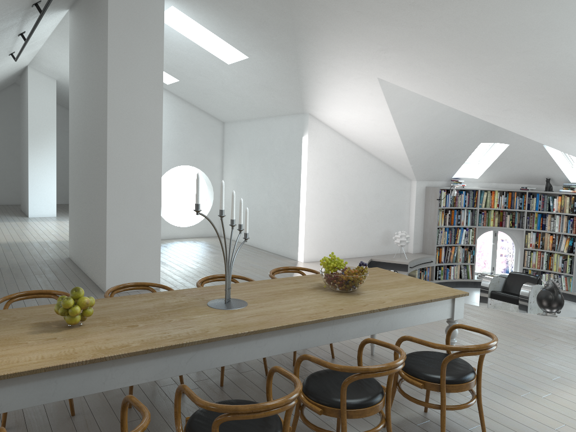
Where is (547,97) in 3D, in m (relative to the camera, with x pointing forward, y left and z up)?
(5.30, -2.76, 1.10)

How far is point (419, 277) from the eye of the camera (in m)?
9.81

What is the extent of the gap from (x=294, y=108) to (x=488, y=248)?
20040mm

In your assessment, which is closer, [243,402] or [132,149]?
[243,402]

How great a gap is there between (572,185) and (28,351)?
975cm

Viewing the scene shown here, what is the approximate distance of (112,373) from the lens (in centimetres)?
240

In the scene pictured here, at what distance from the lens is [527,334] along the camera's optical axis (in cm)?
533

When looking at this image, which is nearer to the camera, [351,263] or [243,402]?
[243,402]

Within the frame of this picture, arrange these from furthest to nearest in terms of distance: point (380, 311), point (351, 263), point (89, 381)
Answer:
1. point (351, 263)
2. point (380, 311)
3. point (89, 381)

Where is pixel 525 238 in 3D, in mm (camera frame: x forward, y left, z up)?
(10005, -4769, -757)

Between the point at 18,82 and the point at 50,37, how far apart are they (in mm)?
7526

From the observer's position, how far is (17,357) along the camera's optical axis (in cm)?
229

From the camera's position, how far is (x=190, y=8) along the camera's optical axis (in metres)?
6.48

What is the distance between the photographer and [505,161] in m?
9.71

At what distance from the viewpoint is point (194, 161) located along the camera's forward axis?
11093 millimetres

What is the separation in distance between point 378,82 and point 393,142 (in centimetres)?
210

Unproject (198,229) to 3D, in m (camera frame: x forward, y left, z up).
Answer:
(11.27, 2.03, -0.64)

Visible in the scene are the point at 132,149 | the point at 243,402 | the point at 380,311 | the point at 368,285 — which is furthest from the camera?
the point at 132,149

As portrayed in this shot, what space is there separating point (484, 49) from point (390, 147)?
12.5 ft

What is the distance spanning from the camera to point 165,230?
1085cm

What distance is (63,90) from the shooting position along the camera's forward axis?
1500 cm

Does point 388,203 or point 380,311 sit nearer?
point 380,311

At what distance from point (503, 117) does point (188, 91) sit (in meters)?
6.29
